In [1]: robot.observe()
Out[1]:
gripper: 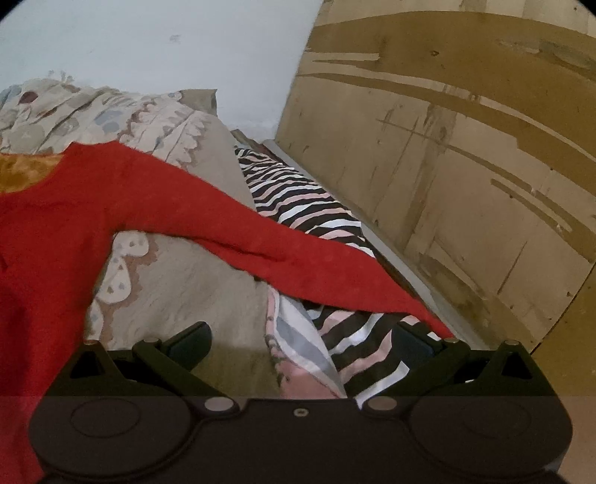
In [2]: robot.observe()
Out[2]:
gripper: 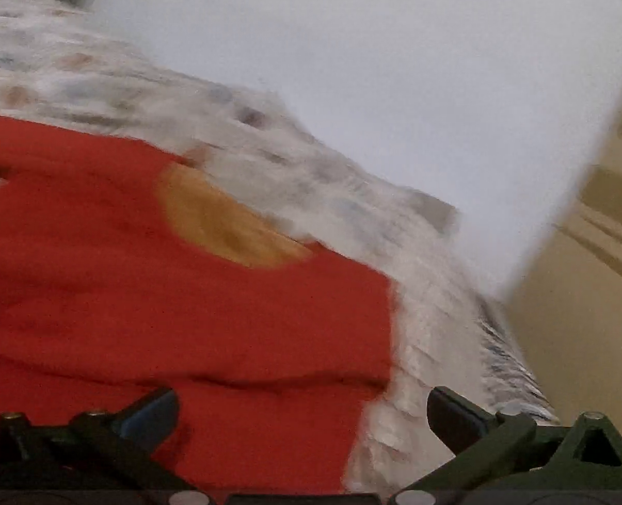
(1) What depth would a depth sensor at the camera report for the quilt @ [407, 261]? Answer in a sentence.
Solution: The z-distance from the camera to the quilt @ [407, 261] is 19.3 inches.
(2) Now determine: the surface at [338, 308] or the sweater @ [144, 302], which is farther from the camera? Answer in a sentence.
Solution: Comparing the sweater @ [144, 302] and the surface at [338, 308], the more distant object is the surface at [338, 308].
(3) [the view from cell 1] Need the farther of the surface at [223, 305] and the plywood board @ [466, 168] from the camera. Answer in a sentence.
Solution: When the surface at [223, 305] and the plywood board @ [466, 168] are compared by camera distance, the farther is the plywood board @ [466, 168].
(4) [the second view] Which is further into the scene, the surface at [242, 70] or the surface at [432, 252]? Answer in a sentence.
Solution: Checking the surface at [242, 70] against the surface at [432, 252], the farther from the camera turns out to be the surface at [242, 70].
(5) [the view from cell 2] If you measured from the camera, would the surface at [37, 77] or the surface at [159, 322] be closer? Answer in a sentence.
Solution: Of the surface at [37, 77] and the surface at [159, 322], the camera is closer to the surface at [159, 322].
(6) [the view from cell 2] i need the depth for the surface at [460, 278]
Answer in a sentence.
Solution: By my estimate, the surface at [460, 278] is 22.1 inches from the camera.
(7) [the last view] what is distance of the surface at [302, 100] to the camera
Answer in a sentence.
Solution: The range from the camera to the surface at [302, 100] is 51.9 inches.
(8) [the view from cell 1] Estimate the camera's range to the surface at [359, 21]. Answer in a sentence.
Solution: Seen from the camera, the surface at [359, 21] lies at a depth of 27.5 inches.
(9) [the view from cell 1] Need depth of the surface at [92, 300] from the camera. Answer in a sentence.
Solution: Looking through the camera, the surface at [92, 300] is about 5.8 inches away.
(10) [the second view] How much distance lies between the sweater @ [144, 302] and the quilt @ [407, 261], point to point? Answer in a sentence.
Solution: The direct distance between the sweater @ [144, 302] and the quilt @ [407, 261] works out to 14.0 inches.
